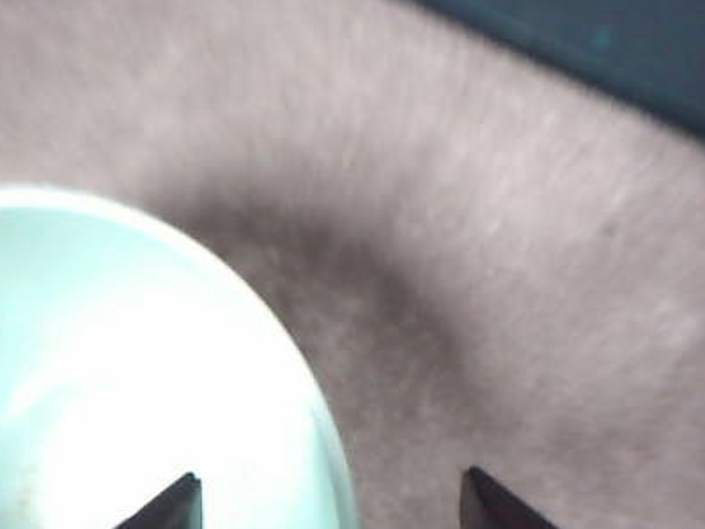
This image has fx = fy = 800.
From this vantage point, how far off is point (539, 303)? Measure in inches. 6.8 inches or so.
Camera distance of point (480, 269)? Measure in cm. It's roughly 17.7 centimetres from the lens.
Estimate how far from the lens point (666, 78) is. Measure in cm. I'd say 17.2 centimetres.
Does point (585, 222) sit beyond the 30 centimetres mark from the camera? no
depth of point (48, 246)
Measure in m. I'd say 0.149 metres.
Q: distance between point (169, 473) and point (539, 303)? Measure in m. Roughly 0.091 metres in a straight line.
